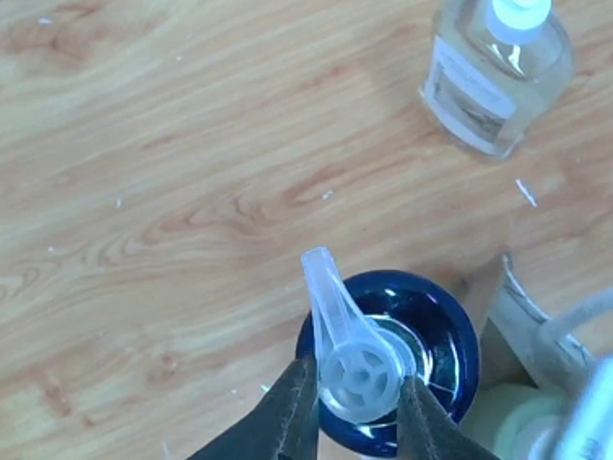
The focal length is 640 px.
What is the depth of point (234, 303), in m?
0.495
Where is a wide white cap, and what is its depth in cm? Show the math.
Pixel: (521, 0)
Opposite edges: (492, 0), (548, 16)
Span in the image = sqrt((548 - 492)^2 + (16 - 0)^2) = 58 px
Real span: about 3.0 cm
Distance from the camera = focal length * real span / span in the image = 640 * 3.0 / 58 = 33.1 cm
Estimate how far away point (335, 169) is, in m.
0.500
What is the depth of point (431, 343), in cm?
18.0
